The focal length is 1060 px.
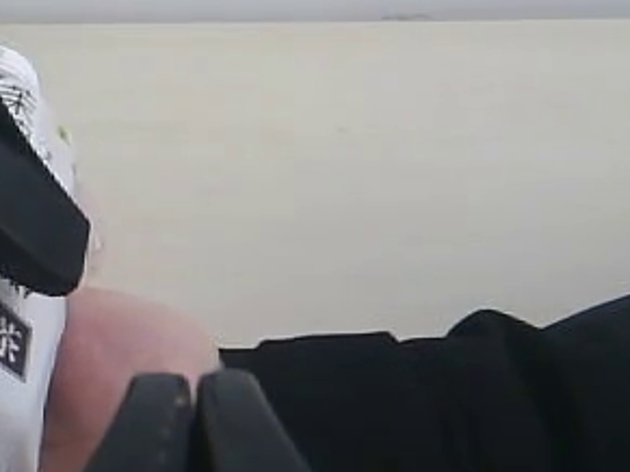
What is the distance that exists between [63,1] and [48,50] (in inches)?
2.32

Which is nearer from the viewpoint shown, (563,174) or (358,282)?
(358,282)

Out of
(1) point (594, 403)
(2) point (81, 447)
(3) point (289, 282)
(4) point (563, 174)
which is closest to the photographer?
(2) point (81, 447)

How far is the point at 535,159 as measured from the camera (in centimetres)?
56.8

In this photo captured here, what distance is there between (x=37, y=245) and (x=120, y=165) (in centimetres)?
33.7

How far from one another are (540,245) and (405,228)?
2.35 inches

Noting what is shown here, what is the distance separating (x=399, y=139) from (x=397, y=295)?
134mm

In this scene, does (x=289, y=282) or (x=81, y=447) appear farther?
(x=289, y=282)

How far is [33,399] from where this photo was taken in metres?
0.208

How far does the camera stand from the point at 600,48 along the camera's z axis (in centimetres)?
68.7

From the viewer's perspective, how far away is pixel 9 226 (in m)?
0.201

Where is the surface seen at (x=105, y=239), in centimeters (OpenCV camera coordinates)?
(-9.7, 0.2, 48.6)

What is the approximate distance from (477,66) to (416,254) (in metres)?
0.206

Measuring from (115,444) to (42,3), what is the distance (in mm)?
636

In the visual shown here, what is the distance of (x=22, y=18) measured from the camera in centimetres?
69.3

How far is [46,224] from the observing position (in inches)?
8.36

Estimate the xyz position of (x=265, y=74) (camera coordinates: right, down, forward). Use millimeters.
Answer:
(-29, -96, 633)

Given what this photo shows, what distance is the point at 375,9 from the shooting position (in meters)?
0.716

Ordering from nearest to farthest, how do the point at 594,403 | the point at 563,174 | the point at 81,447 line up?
the point at 81,447
the point at 594,403
the point at 563,174

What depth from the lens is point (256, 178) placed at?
1.756 ft

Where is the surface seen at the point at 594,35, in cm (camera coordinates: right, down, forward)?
(17.7, -12.9, 70.2)

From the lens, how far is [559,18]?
0.736 m
